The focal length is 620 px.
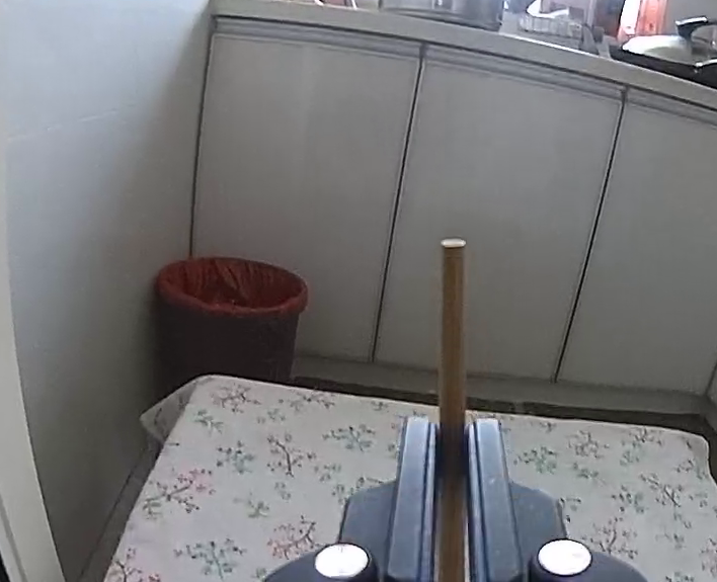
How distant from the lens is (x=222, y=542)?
1.572 feet

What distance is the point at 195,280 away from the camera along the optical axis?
112.1 centimetres

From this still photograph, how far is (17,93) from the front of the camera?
0.499m

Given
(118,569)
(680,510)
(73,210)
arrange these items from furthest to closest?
(73,210) → (680,510) → (118,569)

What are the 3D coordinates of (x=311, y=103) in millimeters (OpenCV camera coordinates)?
(-92, -343, 1112)

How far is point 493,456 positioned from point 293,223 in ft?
3.651

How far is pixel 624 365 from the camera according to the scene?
1292 millimetres

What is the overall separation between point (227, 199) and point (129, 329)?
14.28 inches

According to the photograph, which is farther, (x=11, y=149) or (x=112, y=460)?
(x=112, y=460)

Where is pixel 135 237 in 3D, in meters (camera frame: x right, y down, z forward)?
(-0.342, -0.080, 0.905)

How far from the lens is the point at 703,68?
1078 millimetres

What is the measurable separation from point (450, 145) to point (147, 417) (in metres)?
0.718

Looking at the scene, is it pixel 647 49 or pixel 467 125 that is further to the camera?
pixel 647 49

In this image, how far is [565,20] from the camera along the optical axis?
1.429 meters

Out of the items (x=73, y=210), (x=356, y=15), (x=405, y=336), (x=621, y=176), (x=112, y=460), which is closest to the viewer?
(x=73, y=210)

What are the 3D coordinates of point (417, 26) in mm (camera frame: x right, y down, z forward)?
(96, -475, 1048)

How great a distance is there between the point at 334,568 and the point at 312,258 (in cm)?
114.8

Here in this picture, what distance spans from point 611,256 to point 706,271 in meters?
0.238

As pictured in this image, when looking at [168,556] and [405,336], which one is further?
[405,336]

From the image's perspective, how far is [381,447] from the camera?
0.625 m

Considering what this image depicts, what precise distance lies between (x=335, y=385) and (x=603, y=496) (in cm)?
79.5

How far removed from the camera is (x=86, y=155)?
0.684 metres

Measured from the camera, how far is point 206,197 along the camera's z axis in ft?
3.886
